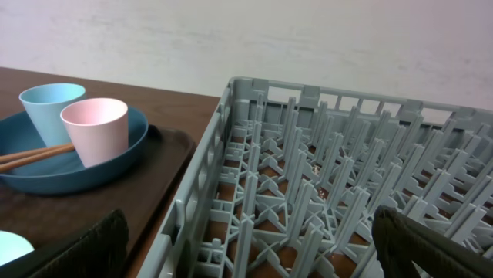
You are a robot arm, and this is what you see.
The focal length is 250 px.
Tell me the along-axis distance from the gripper's tips to the blue plate seen at x=55, y=176. [millimeters]
153 millimeters
Which way must you shift to be aligned with the blue plate seen at x=55, y=176: left or right?
Left
